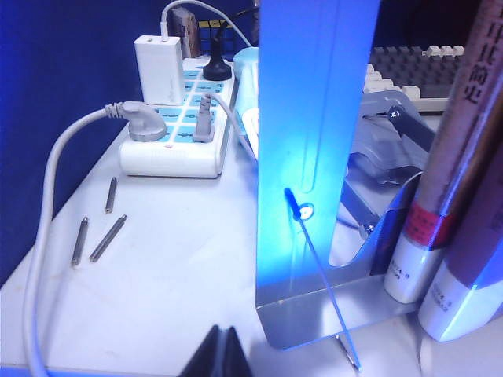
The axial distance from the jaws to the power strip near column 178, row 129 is 0.298 meters.
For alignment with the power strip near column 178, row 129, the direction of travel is left.
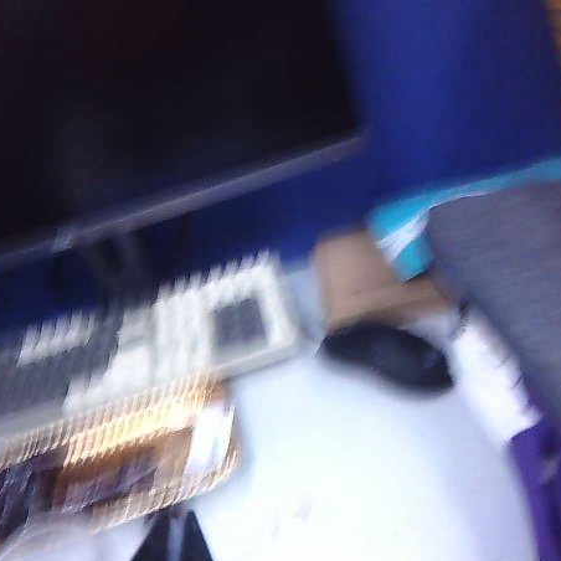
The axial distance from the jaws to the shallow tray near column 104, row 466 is 0.277 meters.
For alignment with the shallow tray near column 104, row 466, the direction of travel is left.
